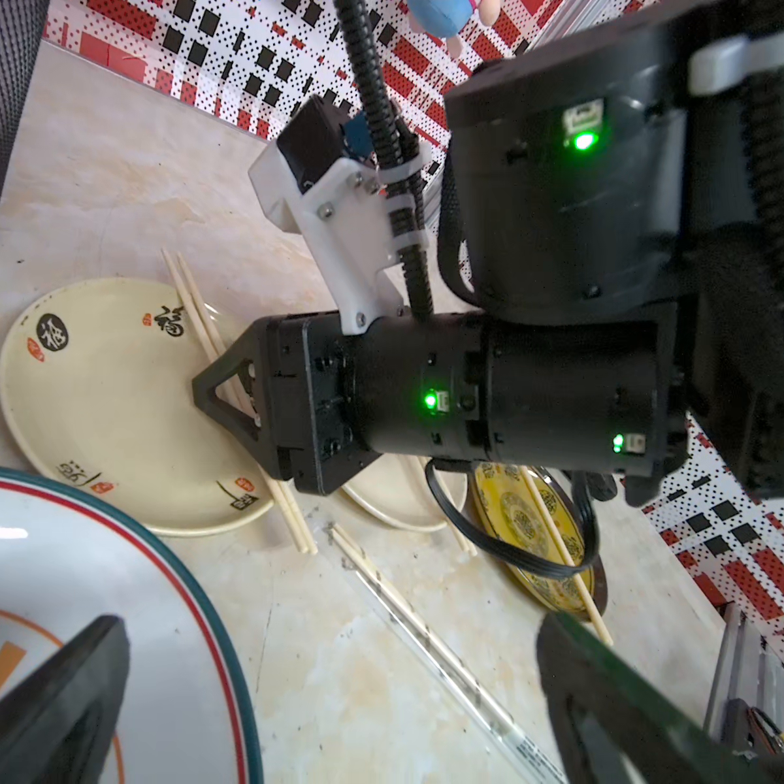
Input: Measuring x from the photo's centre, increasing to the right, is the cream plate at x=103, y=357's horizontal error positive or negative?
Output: Negative
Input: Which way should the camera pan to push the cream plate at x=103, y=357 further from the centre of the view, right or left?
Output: Right
